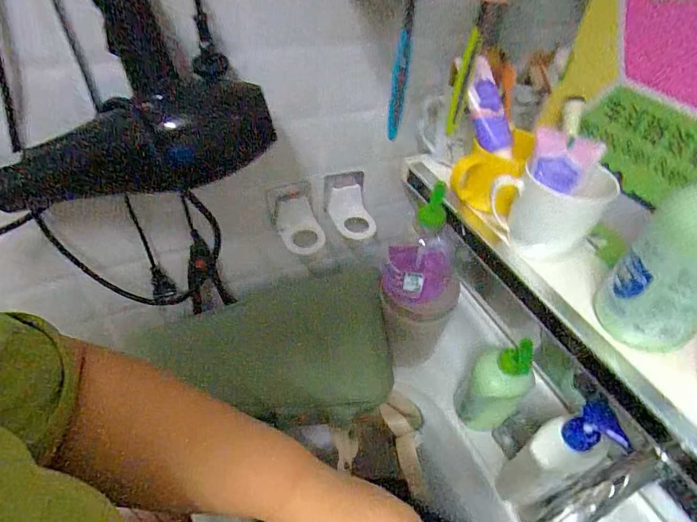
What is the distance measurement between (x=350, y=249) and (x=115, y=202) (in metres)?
0.307

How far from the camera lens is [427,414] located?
0.610 meters

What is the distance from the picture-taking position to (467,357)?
619 mm

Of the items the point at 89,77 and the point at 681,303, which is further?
the point at 89,77

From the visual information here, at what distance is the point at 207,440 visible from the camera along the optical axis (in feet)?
0.958

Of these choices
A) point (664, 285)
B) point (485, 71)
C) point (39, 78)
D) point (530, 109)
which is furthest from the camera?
point (530, 109)

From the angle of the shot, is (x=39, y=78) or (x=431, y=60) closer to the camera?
(x=39, y=78)

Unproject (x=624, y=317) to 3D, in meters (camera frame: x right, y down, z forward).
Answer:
(0.218, 0.045, 0.324)

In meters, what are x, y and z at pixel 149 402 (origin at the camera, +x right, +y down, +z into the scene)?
(-0.145, 0.103, 0.297)

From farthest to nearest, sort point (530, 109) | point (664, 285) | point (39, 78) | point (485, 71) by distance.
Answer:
1. point (530, 109)
2. point (485, 71)
3. point (39, 78)
4. point (664, 285)

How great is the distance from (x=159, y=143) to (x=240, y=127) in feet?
0.240

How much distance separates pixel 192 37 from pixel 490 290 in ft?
1.626

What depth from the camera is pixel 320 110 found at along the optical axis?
1.457 ft

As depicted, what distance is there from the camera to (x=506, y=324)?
2.035ft

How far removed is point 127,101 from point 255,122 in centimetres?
10.4

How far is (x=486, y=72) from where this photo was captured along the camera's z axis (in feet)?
1.397

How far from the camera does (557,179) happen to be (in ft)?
1.165

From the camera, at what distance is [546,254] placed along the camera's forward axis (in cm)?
40.3

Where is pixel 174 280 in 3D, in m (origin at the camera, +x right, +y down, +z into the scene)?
(-0.225, 0.025, 0.531)

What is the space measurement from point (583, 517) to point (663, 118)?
31.2 cm

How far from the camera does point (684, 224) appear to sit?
0.283 metres

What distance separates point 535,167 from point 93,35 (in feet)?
1.239

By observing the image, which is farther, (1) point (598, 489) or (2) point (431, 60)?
(2) point (431, 60)
